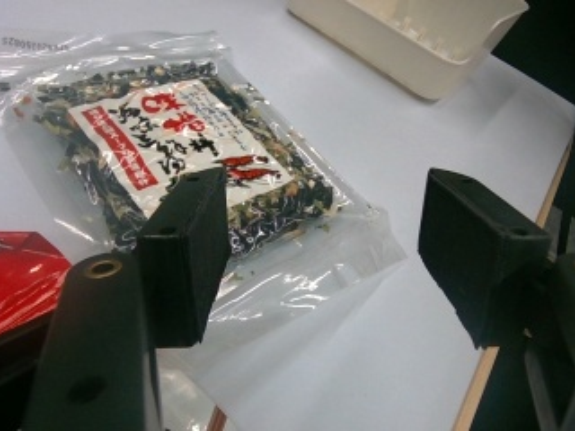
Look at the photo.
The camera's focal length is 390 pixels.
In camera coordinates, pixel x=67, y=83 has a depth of 0.272 m.
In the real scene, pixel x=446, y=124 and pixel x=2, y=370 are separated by 0.403 m, point to point.
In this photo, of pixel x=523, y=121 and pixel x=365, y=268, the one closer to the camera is pixel x=365, y=268.
